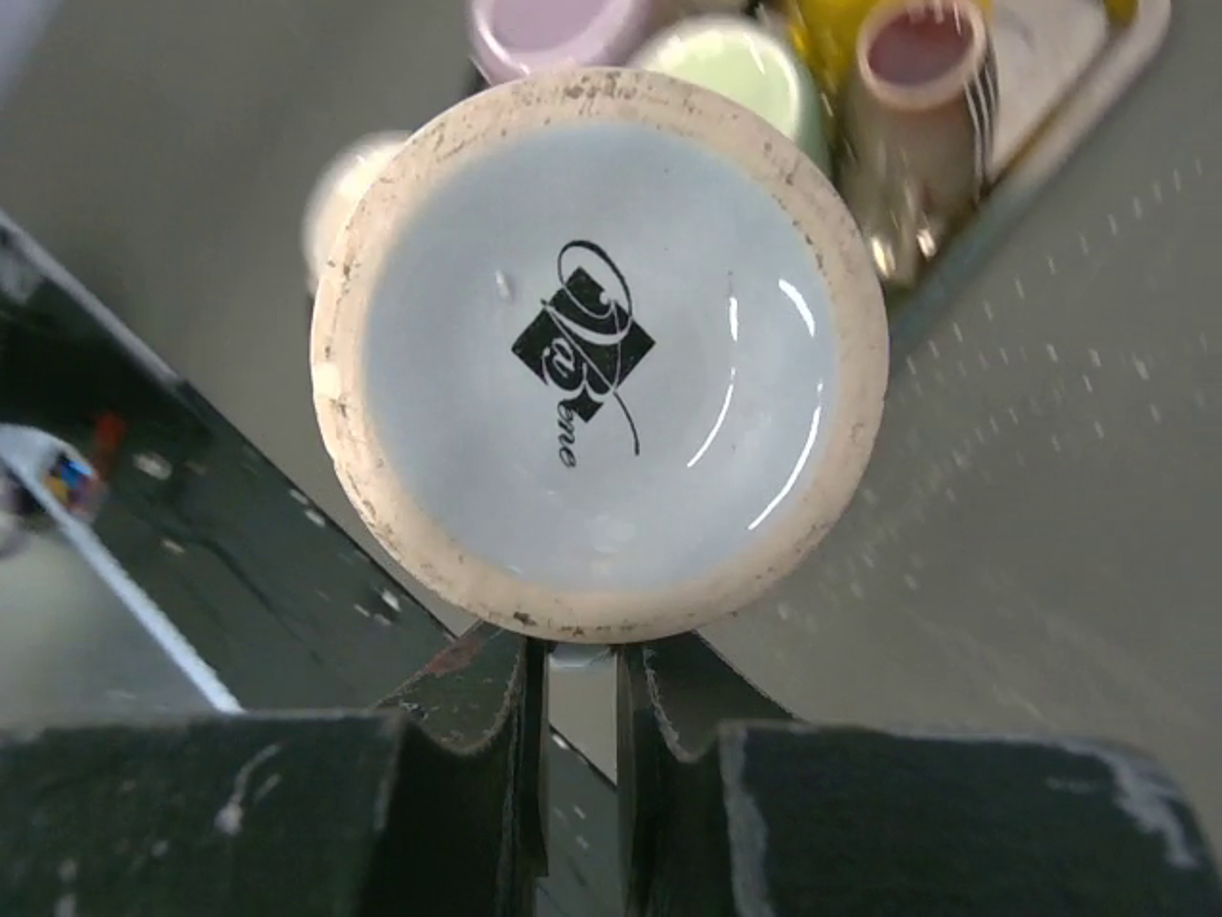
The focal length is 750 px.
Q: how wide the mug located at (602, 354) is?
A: around 6.5 cm
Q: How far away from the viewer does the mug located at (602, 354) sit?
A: around 8.8 cm
